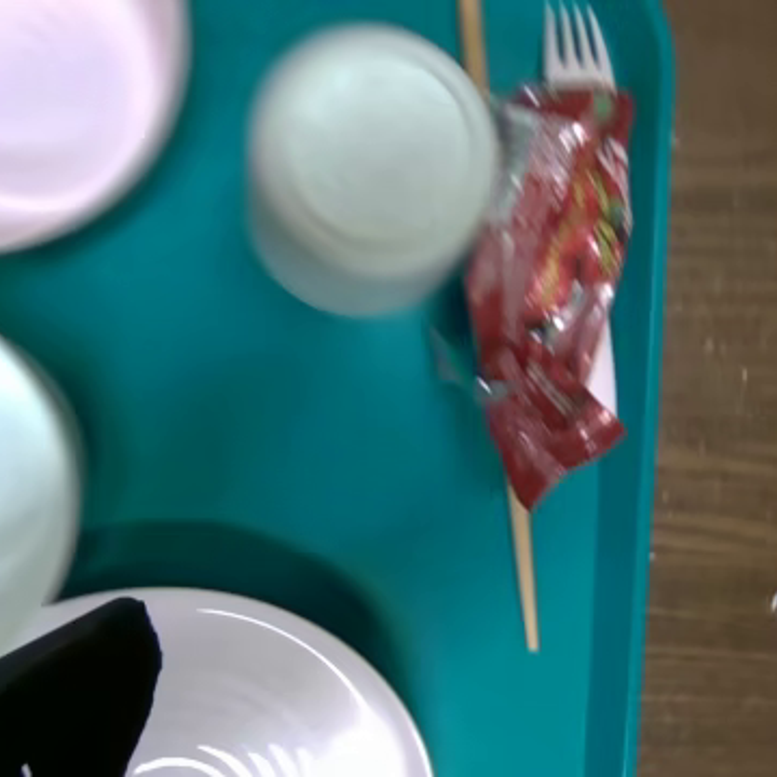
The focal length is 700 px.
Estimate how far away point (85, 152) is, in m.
0.218
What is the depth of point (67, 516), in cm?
22.1
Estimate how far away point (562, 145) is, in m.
0.209
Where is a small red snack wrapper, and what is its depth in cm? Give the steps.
Pixel: (555, 238)
Opposite edges: (538, 502), (555, 92)
Size in the image = sqrt((555 - 538)^2 + (502 - 92)^2) = 410 px
Physical size ≈ 12.7 cm
Distance = focal length * physical size / size in the image = 700 * 12.7 / 410 = 21.7 cm
